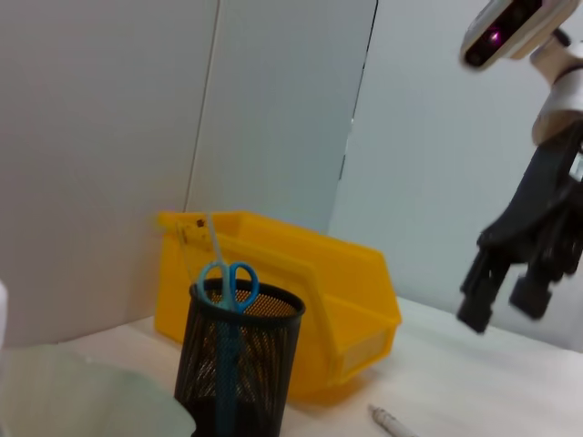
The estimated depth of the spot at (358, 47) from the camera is 0.888 meters.
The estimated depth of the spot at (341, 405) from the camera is 0.485 meters.
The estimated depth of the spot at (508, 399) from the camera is 0.570 meters.
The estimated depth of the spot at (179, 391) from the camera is 0.381 meters.
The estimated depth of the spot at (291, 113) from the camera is 0.756 meters.
